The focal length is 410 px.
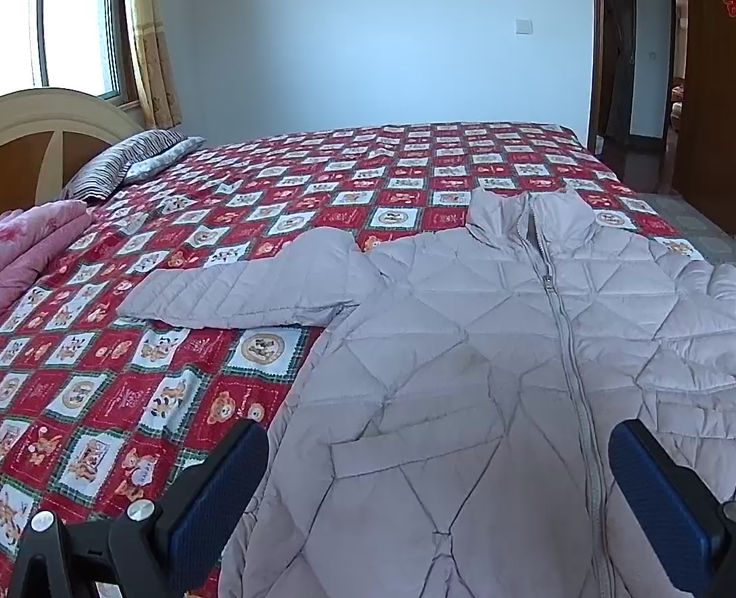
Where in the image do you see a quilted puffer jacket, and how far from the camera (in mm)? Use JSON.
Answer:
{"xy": [499, 378], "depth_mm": 328}

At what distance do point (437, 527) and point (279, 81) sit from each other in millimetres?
2502

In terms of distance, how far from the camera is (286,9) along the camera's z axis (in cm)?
194.2

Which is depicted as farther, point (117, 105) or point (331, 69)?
point (331, 69)

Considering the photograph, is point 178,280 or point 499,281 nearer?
point 499,281

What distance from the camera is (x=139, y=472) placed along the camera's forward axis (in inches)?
12.63

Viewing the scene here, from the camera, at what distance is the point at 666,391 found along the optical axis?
0.249m

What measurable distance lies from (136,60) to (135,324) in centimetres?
187.5

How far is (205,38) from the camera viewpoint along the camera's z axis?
2.048 metres

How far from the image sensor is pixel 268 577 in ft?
0.764

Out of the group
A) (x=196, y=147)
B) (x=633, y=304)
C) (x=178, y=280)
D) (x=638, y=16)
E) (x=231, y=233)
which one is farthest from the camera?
(x=638, y=16)

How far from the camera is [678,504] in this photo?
5.8 centimetres

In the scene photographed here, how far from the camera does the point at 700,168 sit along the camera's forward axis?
6.296ft

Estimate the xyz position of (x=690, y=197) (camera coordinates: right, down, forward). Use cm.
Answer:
(212.9, -70.6, 207.4)

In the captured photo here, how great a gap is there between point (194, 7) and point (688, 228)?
10.692 feet

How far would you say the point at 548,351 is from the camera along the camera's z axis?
336mm

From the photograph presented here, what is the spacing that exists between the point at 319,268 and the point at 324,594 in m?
0.361

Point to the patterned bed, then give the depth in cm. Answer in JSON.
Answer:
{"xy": [99, 378], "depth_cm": 44.5}

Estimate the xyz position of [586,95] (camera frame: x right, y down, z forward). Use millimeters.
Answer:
(1260, -1247, 2002)
